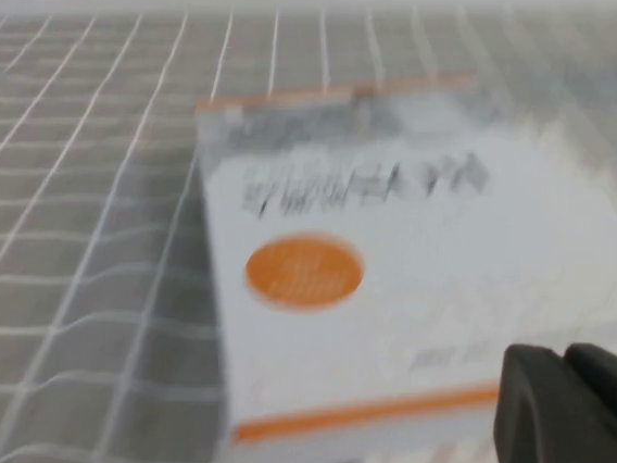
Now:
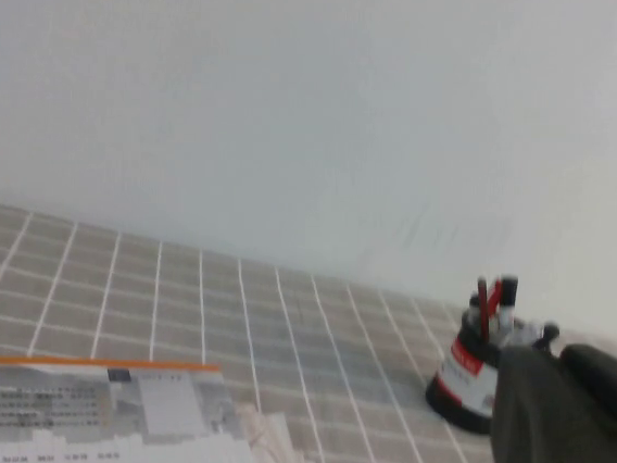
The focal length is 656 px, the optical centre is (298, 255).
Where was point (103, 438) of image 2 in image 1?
[366, 143]
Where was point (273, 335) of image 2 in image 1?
[519, 72]
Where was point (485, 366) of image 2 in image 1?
out of view
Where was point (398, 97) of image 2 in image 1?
out of view
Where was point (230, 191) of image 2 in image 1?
out of view
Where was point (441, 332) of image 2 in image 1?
out of view
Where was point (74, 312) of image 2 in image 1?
[298, 88]
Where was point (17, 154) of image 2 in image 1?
out of view
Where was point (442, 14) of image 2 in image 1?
out of view
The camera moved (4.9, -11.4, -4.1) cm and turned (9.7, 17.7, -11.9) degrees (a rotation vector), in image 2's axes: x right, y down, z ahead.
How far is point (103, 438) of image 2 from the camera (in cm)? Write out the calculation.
Same point in image 1: (366, 143)
Lens distortion: small
With the camera's turn undone = (366, 143) rotated by (-9.7, -17.7, 11.9) degrees = (173, 250)
Shift in y = 250 - 438 = -188 px
Pixels from centre = 250 - 255 = -5 px
Depth = (focal length * move down - pixels from centre * move ahead) / shift = (656 * (-11.4) - (-5) * (-4.1)) / (-188) = (-7478.4 - 20.5) / (-188) = -7498.9 / (-188) = 39.9 cm
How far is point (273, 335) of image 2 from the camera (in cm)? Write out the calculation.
Same point in image 1: (519, 72)
Lens distortion: small
With the camera's turn undone = (519, 72) rotated by (-9.7, -17.7, 11.9) degrees = (325, 219)
Shift in y = 219 - 335 = -116 px
Pixels from centre = 219 - 255 = -36 px
Depth = (focal length * move down - pixels from centre * move ahead) / shift = (656 * (-11.4) - (-36) * (-4.1)) / (-116) = (-7478.4 - 147.6) / (-116) = -7626 / (-116) = 65.7 cm
